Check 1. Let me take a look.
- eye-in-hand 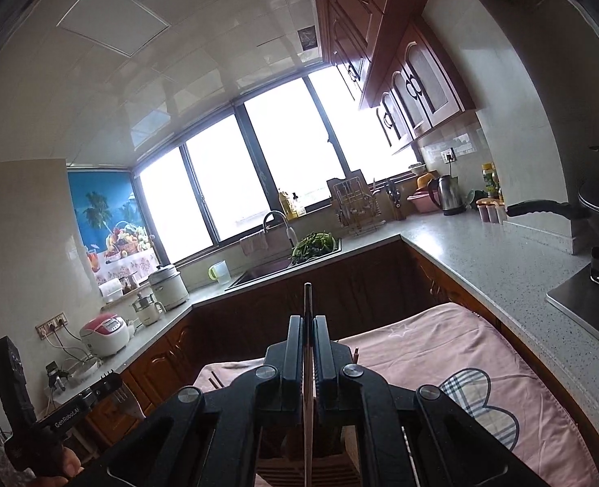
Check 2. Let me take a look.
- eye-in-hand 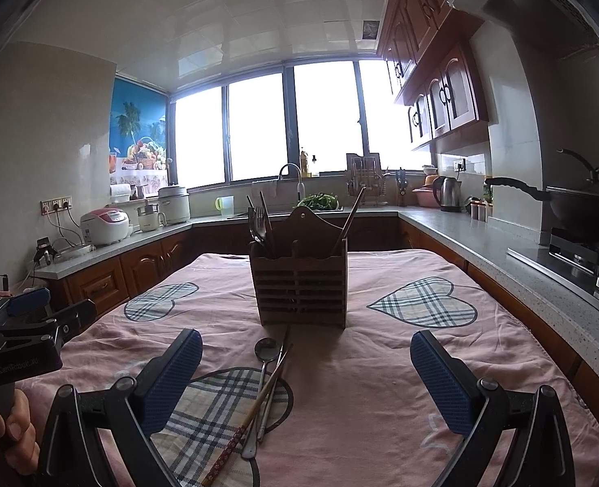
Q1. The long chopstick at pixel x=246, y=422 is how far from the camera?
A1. 19 cm

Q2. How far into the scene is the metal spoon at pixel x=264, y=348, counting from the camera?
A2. 30 cm

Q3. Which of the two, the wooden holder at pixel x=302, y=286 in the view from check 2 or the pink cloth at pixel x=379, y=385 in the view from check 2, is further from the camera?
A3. the wooden holder

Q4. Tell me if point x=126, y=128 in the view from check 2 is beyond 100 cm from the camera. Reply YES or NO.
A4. YES

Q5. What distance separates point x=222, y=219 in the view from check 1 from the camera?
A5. 215 cm

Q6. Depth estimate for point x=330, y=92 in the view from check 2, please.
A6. 195 cm

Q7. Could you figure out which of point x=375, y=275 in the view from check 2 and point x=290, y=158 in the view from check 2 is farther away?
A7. point x=290, y=158 in the view from check 2

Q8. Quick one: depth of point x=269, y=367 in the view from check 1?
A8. 8 cm

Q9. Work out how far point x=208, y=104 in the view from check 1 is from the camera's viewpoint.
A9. 180 cm

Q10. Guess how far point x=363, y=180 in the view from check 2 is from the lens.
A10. 175 cm

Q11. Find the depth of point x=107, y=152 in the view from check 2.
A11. 140 cm

